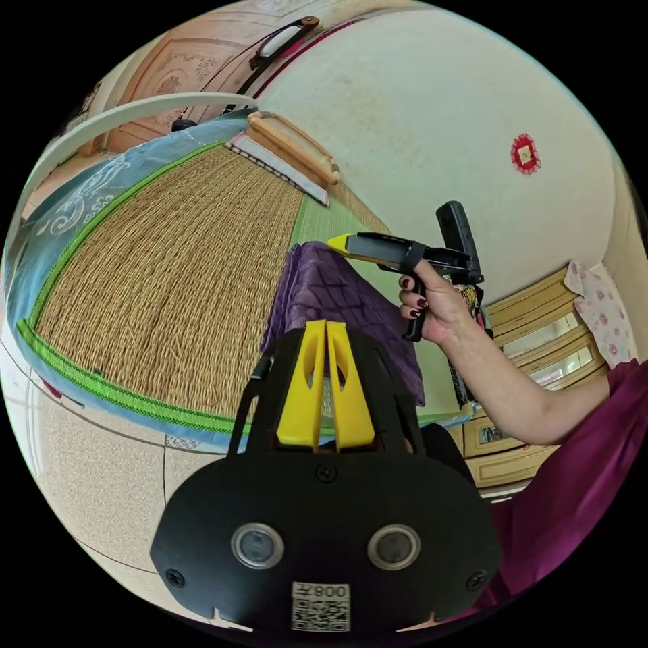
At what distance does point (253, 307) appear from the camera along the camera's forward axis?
0.996 ft

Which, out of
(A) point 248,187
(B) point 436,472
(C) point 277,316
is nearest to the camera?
(B) point 436,472

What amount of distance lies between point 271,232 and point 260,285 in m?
0.164

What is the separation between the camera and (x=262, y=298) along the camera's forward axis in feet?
1.064

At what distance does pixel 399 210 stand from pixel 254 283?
50.89 inches

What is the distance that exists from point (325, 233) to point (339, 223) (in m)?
0.182

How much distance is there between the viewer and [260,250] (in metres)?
0.360

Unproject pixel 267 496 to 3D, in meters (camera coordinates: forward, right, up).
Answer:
(0.040, -0.017, -0.047)

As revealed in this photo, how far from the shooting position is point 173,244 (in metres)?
0.224

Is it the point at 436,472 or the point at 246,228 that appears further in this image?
the point at 246,228

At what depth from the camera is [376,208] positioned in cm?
114.6

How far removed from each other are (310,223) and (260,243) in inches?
9.91

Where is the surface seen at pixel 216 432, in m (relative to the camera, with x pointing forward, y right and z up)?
(0.198, -0.141, -0.129)

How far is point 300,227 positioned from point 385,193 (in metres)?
0.928

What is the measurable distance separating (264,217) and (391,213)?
1130 mm

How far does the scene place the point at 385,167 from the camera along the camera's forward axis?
2.808 feet

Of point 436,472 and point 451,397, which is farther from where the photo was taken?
point 451,397

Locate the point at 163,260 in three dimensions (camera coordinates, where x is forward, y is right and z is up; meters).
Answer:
(0.206, -0.242, 0.103)

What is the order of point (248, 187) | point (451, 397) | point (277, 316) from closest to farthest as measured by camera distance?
point (277, 316)
point (248, 187)
point (451, 397)

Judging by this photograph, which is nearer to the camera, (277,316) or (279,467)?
(279,467)

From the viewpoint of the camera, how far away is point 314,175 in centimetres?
62.5

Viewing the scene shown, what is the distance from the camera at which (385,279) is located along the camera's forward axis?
834mm

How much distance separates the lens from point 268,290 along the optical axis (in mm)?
340
